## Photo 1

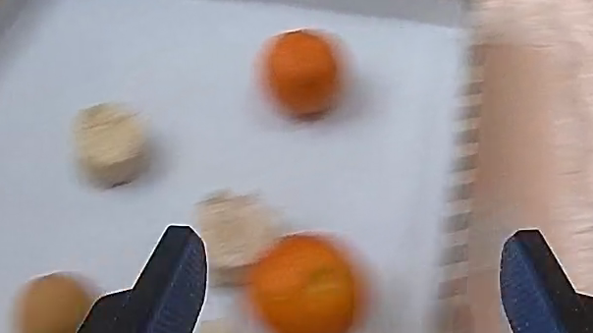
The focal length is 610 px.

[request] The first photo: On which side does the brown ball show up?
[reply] left
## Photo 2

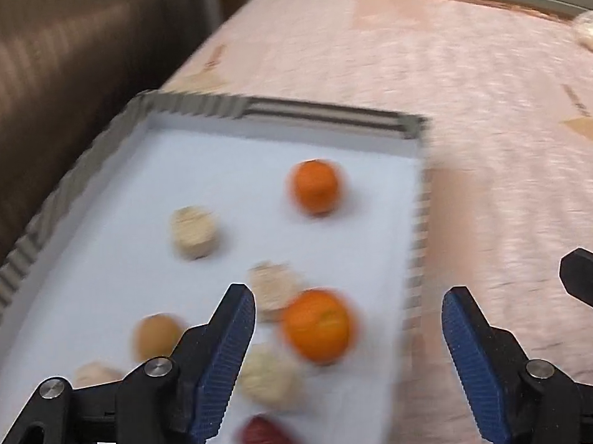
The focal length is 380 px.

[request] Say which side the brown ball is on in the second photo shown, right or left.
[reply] left
